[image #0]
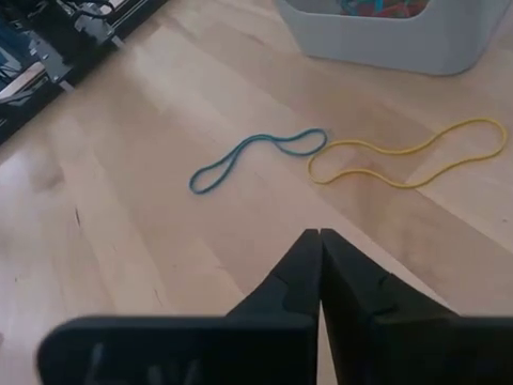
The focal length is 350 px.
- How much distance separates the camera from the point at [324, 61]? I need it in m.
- 0.347 m
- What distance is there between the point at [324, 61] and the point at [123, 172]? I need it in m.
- 0.250 m
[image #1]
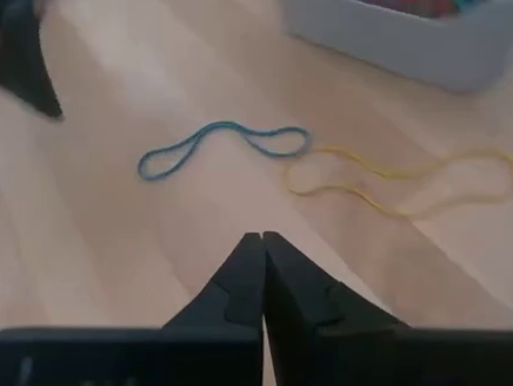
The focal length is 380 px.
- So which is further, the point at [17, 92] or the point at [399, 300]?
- the point at [17, 92]
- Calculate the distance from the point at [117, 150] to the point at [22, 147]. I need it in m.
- 0.108 m
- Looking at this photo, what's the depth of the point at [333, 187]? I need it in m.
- 0.267 m
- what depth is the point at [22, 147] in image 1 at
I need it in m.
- 0.347 m
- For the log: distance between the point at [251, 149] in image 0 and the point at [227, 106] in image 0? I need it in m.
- 0.078 m
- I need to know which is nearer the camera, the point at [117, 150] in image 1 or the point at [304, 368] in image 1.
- the point at [304, 368] in image 1
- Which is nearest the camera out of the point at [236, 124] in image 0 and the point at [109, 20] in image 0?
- the point at [236, 124] in image 0
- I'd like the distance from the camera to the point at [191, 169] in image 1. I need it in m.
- 0.297 m
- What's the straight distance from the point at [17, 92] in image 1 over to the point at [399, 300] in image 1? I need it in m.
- 0.291 m
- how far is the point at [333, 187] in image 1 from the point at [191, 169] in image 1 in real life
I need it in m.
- 0.109 m
